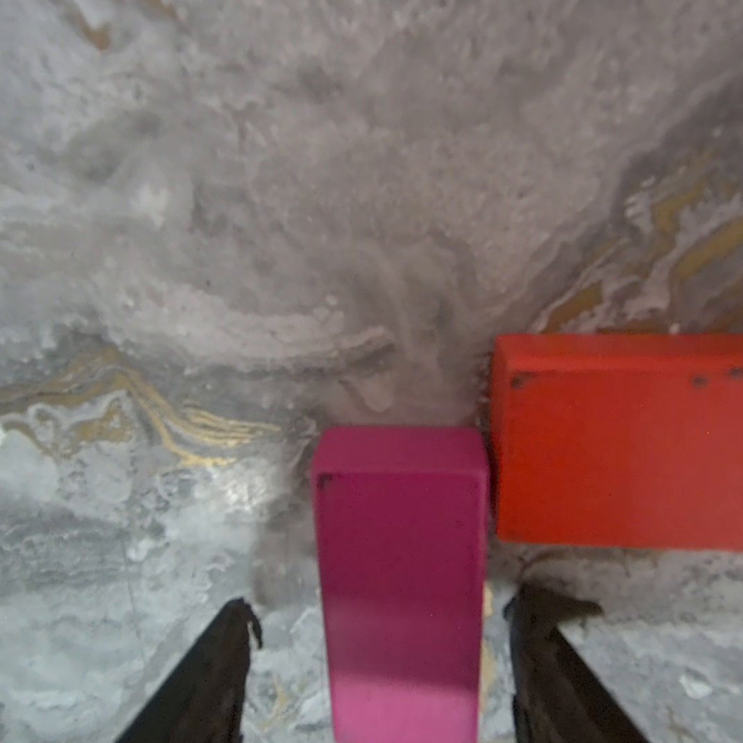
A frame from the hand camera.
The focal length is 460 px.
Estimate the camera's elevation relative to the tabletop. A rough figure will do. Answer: 8 cm
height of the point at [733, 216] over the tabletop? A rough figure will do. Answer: 0 cm
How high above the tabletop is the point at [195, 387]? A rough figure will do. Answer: 0 cm
